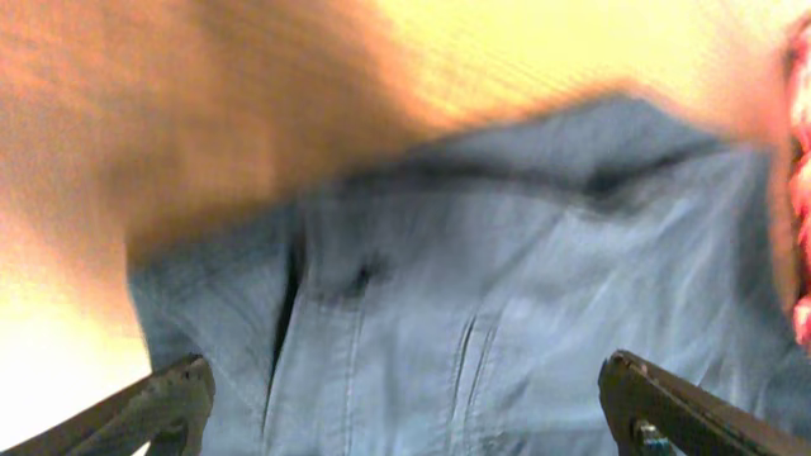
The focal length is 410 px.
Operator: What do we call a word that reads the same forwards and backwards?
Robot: It is called a palindrome.
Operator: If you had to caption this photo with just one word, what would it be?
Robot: Fabric
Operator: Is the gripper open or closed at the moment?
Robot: The gripper is open, with its two fingers well apart.
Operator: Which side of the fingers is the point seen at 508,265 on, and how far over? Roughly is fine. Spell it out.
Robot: Sixty-two millimetres right
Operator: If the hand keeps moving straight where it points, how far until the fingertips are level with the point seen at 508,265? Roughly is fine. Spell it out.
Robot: One hundred forty-five millimetres
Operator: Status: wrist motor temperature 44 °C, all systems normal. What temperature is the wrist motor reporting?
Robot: The wrist motor is reporting 44 °C.
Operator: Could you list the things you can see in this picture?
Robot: I can see a crumpled blue-grey cloth with seams, a warm wood-coloured surface, something red at the right edge, and two dark gripper fingertips.
